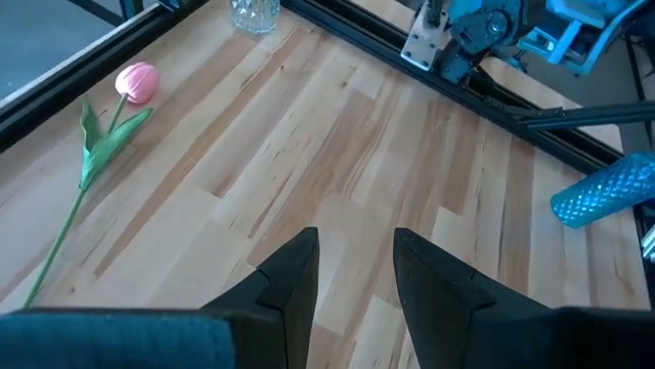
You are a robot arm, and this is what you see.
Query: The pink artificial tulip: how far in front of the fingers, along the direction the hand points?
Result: 10.3 inches.
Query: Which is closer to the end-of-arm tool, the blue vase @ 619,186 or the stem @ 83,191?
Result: The stem.
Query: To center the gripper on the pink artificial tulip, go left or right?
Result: Left.
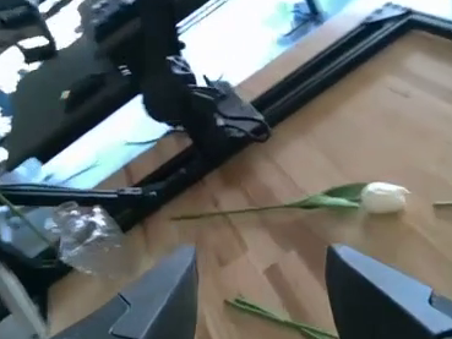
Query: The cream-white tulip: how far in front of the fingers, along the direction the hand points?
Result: 12.0 inches.
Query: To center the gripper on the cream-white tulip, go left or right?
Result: Right.
